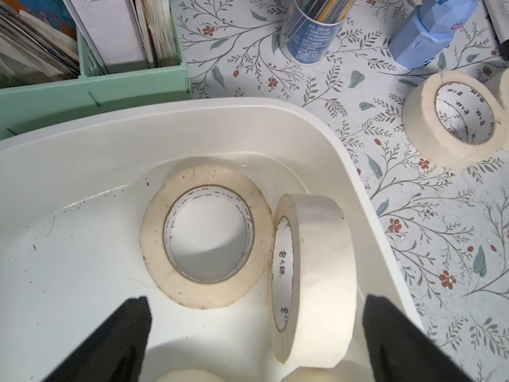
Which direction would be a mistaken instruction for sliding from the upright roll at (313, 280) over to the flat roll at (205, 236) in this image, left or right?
right
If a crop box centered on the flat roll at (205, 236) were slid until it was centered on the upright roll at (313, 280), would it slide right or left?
right
